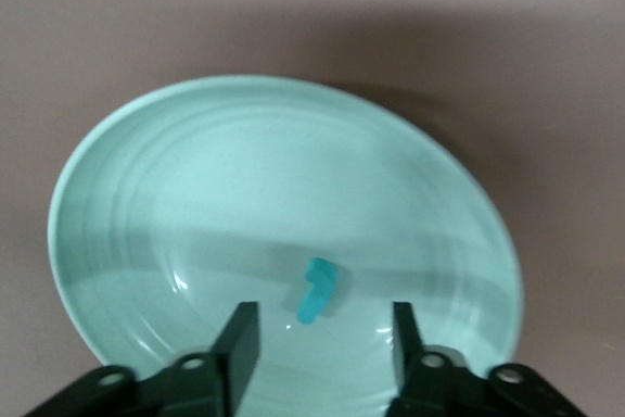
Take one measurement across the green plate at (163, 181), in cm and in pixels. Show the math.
Real size ~ 18.9 cm
Edges: (48, 248), (513, 248)
Size in the image = 513 - 48 = 465 px
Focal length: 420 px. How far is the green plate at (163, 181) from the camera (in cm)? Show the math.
Depth = focal length * real size / size in the image = 420 * 18.9 / 465 = 17.1 cm
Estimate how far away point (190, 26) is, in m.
0.159
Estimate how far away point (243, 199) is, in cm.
18.2
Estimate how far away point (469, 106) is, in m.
0.159
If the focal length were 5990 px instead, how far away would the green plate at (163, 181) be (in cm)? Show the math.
Depth = focal length * real size / size in the image = 5990 * 18.9 / 465 = 243.5 cm
